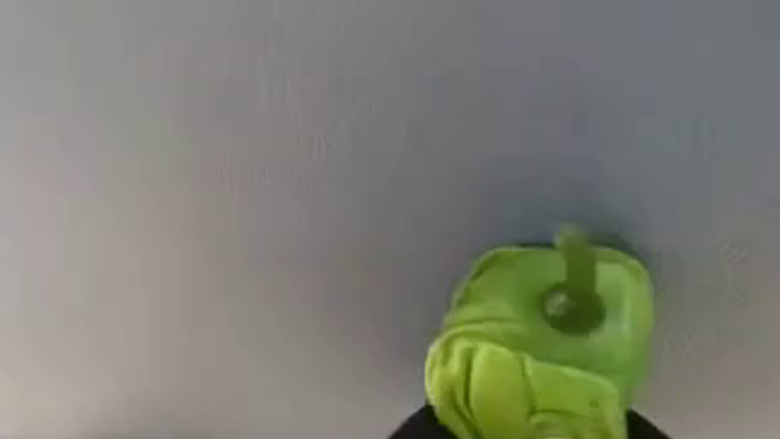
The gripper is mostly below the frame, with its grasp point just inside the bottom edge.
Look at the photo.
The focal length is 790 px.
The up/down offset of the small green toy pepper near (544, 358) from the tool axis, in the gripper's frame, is 1.9 cm up.
